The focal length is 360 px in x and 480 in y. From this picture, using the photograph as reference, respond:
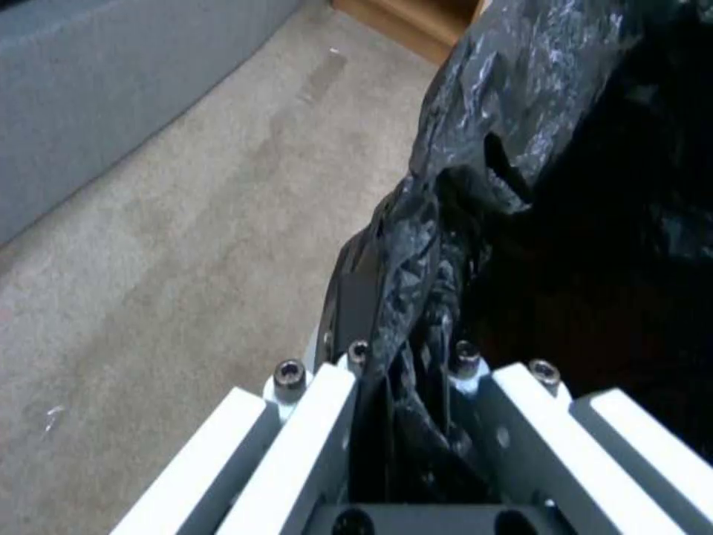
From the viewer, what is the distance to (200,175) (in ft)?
1.935

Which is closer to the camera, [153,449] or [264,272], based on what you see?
[153,449]

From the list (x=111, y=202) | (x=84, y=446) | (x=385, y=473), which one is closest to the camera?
(x=385, y=473)

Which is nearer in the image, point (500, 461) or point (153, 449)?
point (500, 461)

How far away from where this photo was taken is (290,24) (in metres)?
0.941

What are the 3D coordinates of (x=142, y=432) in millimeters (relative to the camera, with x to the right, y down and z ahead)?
(-224, 131, 381)

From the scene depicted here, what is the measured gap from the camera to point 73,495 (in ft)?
1.115

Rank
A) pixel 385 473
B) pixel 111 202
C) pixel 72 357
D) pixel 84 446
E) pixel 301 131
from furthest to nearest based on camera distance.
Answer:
pixel 301 131
pixel 111 202
pixel 72 357
pixel 84 446
pixel 385 473

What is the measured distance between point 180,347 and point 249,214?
0.655 feet

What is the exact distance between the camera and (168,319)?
0.452 metres

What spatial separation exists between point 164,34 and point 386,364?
60.5cm

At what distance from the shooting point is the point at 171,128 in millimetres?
625

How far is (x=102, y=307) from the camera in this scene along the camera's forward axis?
436mm

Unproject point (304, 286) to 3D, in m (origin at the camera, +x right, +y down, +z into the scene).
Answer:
(-0.076, 0.022, 0.538)

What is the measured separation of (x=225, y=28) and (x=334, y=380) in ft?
2.390

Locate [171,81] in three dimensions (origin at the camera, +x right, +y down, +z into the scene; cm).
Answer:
(-30.2, -22.8, 59.3)

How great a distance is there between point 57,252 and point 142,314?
0.420 feet

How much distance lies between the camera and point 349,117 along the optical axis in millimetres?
800

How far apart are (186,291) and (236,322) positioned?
74 millimetres

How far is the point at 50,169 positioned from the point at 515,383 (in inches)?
22.33

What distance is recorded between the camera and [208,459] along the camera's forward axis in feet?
0.227

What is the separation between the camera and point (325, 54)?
91.4cm

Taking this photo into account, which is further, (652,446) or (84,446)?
(84,446)
